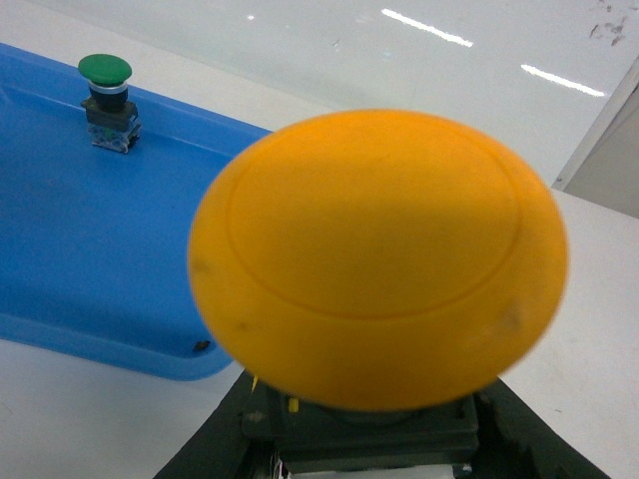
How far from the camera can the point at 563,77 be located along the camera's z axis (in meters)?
0.508

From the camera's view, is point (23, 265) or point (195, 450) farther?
point (23, 265)

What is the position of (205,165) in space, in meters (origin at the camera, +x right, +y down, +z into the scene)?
(-0.116, -0.081, 0.383)

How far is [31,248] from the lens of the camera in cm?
28.1

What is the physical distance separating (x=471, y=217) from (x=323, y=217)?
2.3 centimetres

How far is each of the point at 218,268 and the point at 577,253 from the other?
1.722ft

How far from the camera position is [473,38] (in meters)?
0.492

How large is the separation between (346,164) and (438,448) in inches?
2.05

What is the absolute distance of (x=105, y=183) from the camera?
336 millimetres

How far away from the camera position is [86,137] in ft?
1.189

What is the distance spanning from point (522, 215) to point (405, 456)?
4.5cm

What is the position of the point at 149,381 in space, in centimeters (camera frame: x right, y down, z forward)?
(-11.0, 8.3, 24.7)

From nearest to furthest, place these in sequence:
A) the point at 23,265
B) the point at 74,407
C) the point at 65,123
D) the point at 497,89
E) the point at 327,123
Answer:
the point at 327,123 < the point at 74,407 < the point at 23,265 < the point at 65,123 < the point at 497,89

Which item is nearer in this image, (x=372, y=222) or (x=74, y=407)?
(x=372, y=222)

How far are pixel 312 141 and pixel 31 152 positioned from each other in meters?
0.365

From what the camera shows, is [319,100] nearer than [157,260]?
No

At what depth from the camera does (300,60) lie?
0.522m

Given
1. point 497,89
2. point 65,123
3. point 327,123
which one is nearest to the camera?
point 327,123

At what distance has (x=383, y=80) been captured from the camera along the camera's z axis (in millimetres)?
525

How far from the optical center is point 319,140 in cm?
7.4

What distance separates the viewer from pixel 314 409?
7.1 cm

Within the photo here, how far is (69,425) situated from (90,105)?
0.823 ft

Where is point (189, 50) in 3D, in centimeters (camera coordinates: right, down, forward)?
(-18.1, -26.5, 52.8)
